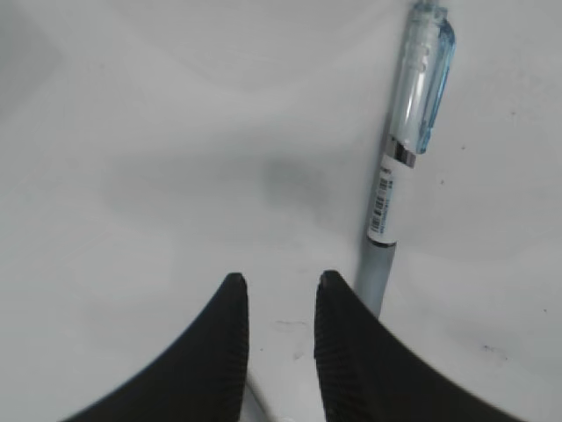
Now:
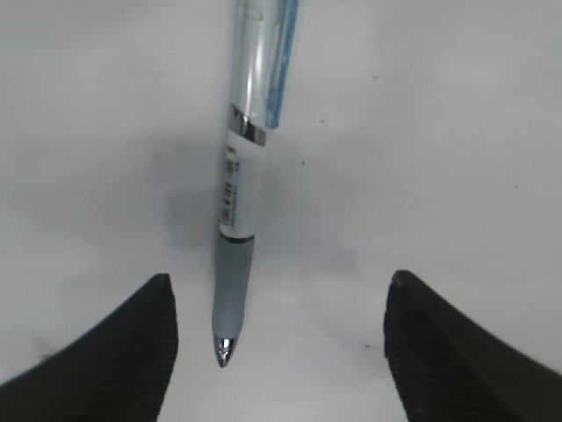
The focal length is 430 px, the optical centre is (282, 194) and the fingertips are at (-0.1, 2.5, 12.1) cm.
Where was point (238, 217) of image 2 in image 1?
[386, 226]
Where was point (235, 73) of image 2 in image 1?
[395, 109]
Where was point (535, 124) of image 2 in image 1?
out of view
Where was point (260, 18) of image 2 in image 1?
[423, 69]
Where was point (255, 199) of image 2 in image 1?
[401, 211]
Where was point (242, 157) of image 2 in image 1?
[395, 177]
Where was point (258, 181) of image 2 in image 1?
[406, 196]
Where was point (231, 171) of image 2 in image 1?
[385, 188]
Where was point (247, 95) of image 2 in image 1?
[403, 126]
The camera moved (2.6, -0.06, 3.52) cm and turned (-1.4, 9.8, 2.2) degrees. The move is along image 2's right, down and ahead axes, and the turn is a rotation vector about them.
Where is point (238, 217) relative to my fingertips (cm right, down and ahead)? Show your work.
Match in image 1: (386, 226)
Lens distortion: small
Without the rotation = (386, 226) rotated by (1.4, -9.8, -2.2) degrees = (311, 212)
Parallax in x = 311 - 238 = 73 px
Pixels from centre = 311 - 282 = 29 px
Depth = (focal length * move right - pixels from centre * move ahead) / parallax = (430 * 2.6 - 29 * 3.52) / 73 = (1118 - 102.08) / 73 = 1015.92 / 73 = 13.9 cm
Right of the camera = (x - centre x) * depth / focal length = (238 - 282) * 13.9 / 430 = -1.4 cm
Down from the camera = (y - centre y) * depth / focal length = (217 - 194) * 13.9 / 430 = 0.7 cm
Offset = (right, down, depth) - fingertips = (-1.4, 0.7, 13.9) - (-0.1, 2.5, 12.1) = (-1.3, -1.8, 1.8) cm
If I closed now, would that point be between the fingertips? no
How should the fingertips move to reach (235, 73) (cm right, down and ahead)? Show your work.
Match in image 1: (395, 109)
Lens distortion: small
Without the rotation = (395, 109) rotated by (1.4, -9.8, -2.2) degrees = (316, 98)
Parallax in x = 316 - 235 = 81 px
Pixels from centre = 316 - 282 = 34 px
Depth = (focal length * move right - pixels from centre * move ahead) / parallax = (430 * 2.6 - 34 * 3.52) / 81 = (1118 - 119.68) / 81 = 998.32 / 81 = 12.3 cm
Right of the camera = (x - centre x) * depth / focal length = (235 - 282) * 12.3 / 430 = -1.3 cm
Down from the camera = (y - centre y) * depth / focal length = (73 - 194) * 12.3 / 430 = -3.5 cm
Offset = (right, down, depth) - fingertips = (-1.3, -3.5, 12.3) - (-0.1, 2.5, 12.1) = (-1.2, -6.0, 0.2) cm
If I closed now, would that point be between the fingertips? no
